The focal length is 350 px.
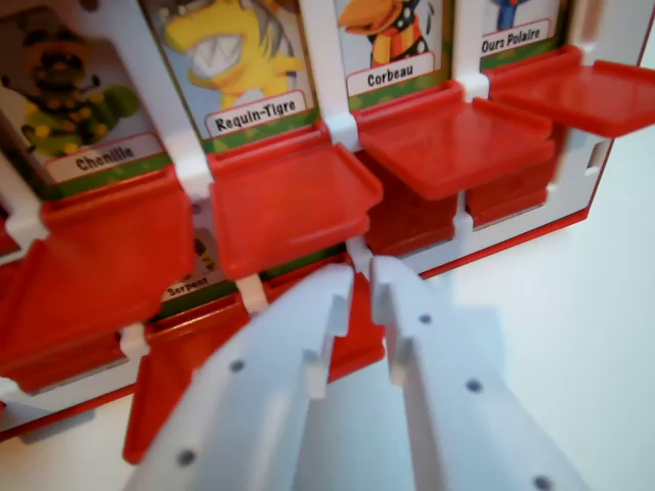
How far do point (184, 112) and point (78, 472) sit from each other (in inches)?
4.38

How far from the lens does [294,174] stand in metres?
0.07

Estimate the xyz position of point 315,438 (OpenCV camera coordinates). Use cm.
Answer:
(-0.5, 6.4, 11.1)

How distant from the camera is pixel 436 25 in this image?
0.07 meters

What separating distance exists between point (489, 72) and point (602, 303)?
3.73 inches

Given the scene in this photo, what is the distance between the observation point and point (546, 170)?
10.2 cm

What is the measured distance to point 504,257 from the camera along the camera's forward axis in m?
0.12

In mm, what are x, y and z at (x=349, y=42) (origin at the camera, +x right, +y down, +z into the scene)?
(4, -39, 72)

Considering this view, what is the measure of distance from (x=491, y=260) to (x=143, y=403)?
0.11 m

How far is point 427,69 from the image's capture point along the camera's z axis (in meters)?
0.08

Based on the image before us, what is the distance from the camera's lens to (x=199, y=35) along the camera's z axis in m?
0.06

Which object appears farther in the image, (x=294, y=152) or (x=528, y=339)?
(x=528, y=339)

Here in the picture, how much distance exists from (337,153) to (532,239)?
0.09m

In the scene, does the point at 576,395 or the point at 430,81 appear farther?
the point at 576,395

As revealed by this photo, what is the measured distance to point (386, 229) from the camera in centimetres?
9.6

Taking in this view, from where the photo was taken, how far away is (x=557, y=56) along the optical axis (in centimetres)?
8.1

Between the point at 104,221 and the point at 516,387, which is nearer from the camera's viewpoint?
the point at 104,221

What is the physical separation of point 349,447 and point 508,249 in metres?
0.09

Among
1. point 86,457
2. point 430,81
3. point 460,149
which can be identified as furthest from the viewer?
point 86,457

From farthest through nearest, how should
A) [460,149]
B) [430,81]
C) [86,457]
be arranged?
[86,457]
[430,81]
[460,149]

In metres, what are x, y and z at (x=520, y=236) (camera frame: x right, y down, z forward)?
(0.062, 0.001, 0.117)

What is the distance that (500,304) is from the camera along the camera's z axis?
0.12m

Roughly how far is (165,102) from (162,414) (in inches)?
2.42
